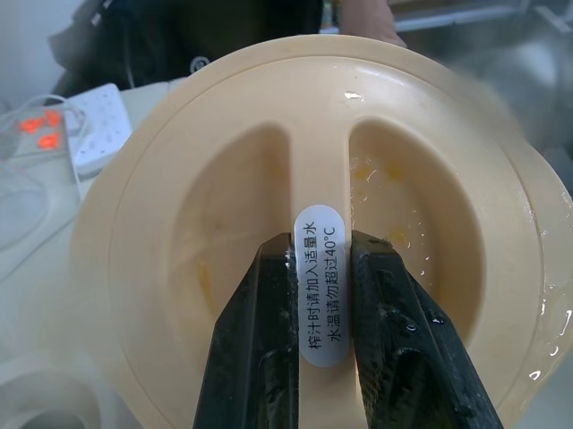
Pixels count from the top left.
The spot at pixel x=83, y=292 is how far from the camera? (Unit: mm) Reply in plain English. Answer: From the look of it, the spot at pixel x=83, y=292 is 105 millimeters from the camera.
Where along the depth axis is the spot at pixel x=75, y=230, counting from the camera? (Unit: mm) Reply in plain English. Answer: The spot at pixel x=75, y=230 lies at roughly 113 millimeters from the camera.
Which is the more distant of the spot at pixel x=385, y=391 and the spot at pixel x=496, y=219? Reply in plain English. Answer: Between the spot at pixel x=496, y=219 and the spot at pixel x=385, y=391, the one that lies farther from the camera is the spot at pixel x=496, y=219.
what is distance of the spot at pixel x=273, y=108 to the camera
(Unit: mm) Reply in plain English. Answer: The spot at pixel x=273, y=108 appears at a camera distance of 105 millimeters.
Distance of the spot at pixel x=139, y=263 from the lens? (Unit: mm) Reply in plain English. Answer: The spot at pixel x=139, y=263 sits 105 millimeters from the camera.
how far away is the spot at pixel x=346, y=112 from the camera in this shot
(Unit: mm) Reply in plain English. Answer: The spot at pixel x=346, y=112 is at a depth of 104 millimeters.
